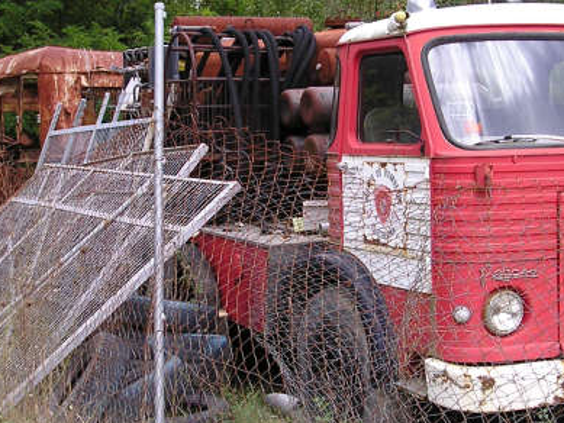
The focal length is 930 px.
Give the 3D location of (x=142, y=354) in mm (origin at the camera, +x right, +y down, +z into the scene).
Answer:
(-850, 872, 5673)

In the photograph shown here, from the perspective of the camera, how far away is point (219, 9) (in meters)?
19.5

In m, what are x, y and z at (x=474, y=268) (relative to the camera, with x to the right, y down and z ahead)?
(0.90, 0.27, 4.35)

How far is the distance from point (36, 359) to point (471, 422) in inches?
92.4

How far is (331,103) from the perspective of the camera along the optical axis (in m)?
6.33

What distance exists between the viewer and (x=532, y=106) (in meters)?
4.78

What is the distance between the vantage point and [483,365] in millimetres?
4334

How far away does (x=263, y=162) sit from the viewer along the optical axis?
6794mm

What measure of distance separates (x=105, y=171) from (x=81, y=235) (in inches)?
35.2

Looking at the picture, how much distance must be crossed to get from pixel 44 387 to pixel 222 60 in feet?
9.15

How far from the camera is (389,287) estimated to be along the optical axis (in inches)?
191

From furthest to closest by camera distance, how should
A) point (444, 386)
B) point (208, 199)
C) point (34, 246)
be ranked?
point (34, 246), point (208, 199), point (444, 386)

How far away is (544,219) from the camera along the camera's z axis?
4404 mm

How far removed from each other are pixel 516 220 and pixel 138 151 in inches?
120

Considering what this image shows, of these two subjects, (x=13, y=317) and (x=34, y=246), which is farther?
(x=34, y=246)

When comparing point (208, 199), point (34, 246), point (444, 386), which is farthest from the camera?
point (34, 246)

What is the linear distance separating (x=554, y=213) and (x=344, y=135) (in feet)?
4.92

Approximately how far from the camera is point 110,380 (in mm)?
5522

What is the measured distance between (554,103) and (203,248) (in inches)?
110

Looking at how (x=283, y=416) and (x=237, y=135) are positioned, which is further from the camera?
(x=237, y=135)

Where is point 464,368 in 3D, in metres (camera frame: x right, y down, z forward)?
(0.83, 0.72, 4.24)

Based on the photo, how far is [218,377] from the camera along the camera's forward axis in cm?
518

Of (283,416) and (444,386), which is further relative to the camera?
(283,416)
